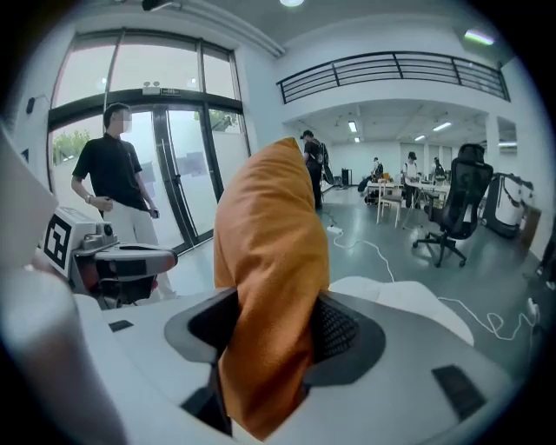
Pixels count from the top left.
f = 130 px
Need to know the nearer one: the surface at (369, 164) or the surface at (247, 109).
The surface at (247, 109).
Give me the depth of the surface at (234, 160).
~8.4 feet.
Now determine: the surface at (316, 131) or the surface at (207, 189), which is farther from the camera?
The surface at (316, 131).
Okay, the surface at (376, 127) versus the surface at (254, 133): which one's closer to the camera?
The surface at (254, 133).
Please compute the straight-line distance between the surface at (247, 109) and the surface at (369, 164).
~21.0 feet.
Using depth, how far is the surface at (376, 127) from the surface at (316, 131)?
~8.1 feet.
